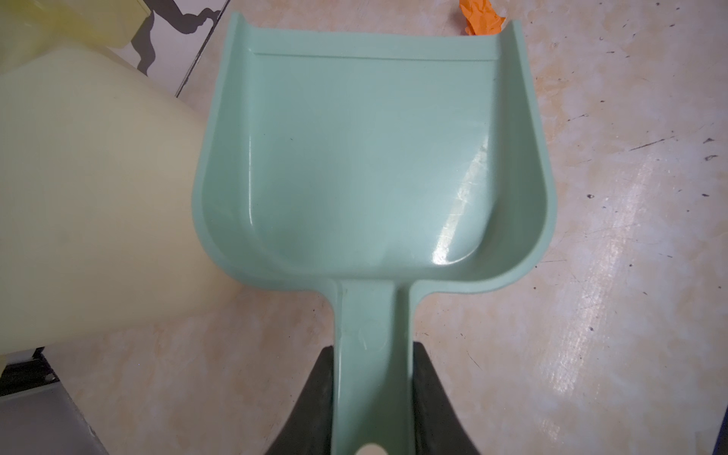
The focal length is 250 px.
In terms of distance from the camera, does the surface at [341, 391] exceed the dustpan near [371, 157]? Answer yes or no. No
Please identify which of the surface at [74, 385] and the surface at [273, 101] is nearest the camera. surface at [273, 101]
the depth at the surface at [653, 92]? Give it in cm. 23.2
